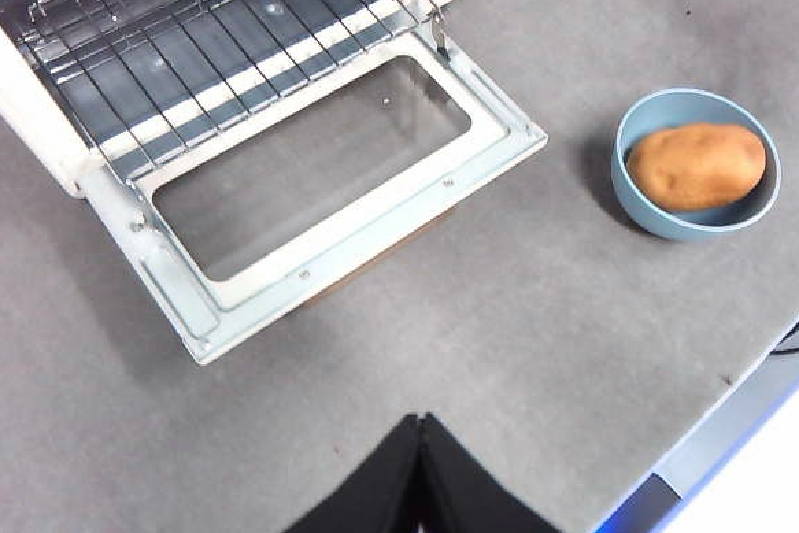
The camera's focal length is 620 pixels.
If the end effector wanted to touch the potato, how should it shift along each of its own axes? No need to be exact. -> 20 cm to the right / 1 cm up / 35 cm forward
